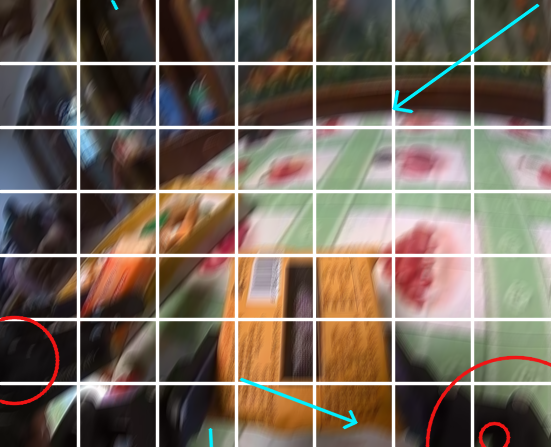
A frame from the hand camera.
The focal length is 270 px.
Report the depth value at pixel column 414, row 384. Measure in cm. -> 6.6
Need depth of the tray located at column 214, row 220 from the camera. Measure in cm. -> 31.3
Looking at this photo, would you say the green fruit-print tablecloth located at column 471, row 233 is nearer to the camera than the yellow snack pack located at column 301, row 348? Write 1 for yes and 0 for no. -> 0
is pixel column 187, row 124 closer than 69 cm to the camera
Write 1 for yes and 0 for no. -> 0
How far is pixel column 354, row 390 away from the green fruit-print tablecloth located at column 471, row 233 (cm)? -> 20.1
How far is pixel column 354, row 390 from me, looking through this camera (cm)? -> 8.1
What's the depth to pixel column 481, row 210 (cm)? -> 22.0
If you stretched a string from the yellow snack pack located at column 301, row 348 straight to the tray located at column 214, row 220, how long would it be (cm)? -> 23.7
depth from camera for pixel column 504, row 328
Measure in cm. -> 12.4
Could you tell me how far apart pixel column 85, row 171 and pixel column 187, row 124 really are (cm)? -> 252.9
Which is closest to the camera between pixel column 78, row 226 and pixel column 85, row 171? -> pixel column 85, row 171
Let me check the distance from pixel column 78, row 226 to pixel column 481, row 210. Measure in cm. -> 473.9
